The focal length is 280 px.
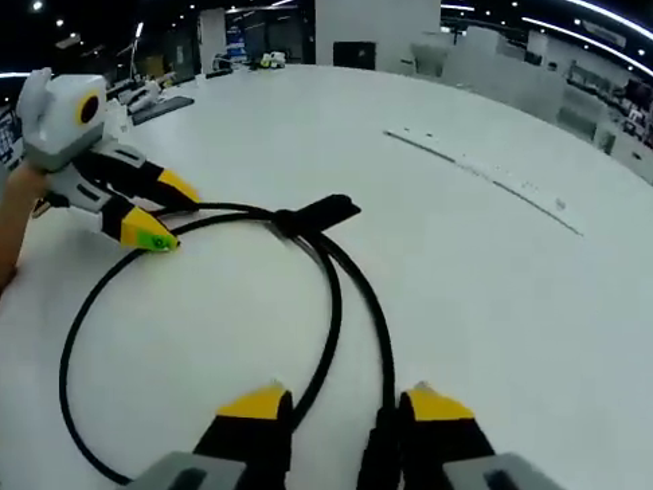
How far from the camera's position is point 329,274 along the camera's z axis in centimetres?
17.2

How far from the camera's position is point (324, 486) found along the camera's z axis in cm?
8.6

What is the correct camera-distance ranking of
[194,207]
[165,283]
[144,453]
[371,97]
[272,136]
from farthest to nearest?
[371,97] → [272,136] → [194,207] → [165,283] → [144,453]

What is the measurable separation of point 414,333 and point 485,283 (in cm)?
6.6

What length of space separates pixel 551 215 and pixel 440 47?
2.354m

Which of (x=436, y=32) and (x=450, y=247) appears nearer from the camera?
(x=450, y=247)

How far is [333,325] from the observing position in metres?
0.144

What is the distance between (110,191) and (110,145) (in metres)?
0.069

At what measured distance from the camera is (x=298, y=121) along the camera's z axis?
0.426m

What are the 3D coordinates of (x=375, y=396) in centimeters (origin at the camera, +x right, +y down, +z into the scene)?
(2.2, 7.1, 11.7)

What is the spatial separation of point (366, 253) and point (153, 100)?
3.430ft

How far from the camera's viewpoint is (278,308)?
0.522 ft

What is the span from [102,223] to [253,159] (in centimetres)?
19.3

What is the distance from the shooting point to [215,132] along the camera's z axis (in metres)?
0.416

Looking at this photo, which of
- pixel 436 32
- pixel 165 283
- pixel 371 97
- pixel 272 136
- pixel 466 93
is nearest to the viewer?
pixel 165 283

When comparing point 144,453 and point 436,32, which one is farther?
point 436,32

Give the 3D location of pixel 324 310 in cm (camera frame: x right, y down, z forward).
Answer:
(-0.1, 3.7, 15.7)

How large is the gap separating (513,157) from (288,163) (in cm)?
31.3

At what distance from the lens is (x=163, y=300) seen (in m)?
0.164

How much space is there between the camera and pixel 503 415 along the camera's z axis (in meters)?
0.100

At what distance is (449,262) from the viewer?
18.1 cm

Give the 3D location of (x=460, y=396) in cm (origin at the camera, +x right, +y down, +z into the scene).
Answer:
(6.4, 7.4, 11.2)

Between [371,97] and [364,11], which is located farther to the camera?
[364,11]
